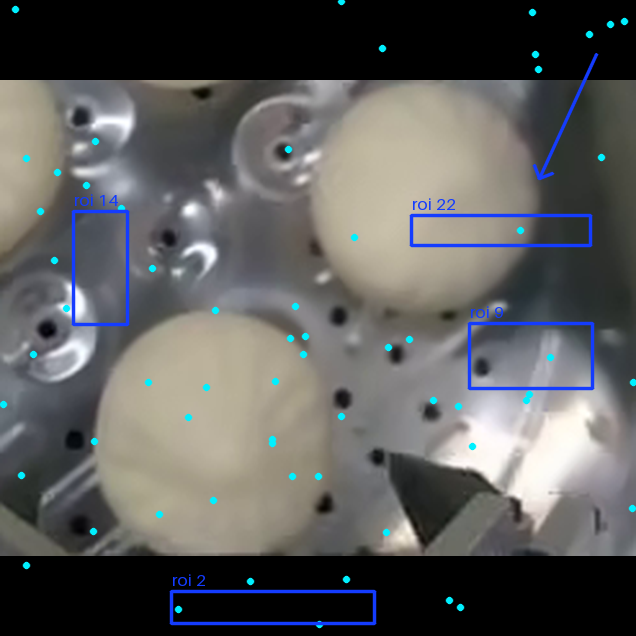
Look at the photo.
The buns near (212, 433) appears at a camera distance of 23.5 cm.
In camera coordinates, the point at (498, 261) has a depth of 27.3 cm.
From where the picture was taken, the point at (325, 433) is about 26.4 cm away.
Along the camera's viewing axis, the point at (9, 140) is 22.9 cm out.
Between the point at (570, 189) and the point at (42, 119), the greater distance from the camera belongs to the point at (570, 189).
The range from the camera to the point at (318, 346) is 28.6 cm.
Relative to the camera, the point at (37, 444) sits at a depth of 26.7 cm.
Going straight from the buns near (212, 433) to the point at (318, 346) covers 6.3 cm.
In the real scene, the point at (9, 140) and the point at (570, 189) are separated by 17.4 cm, point to point.
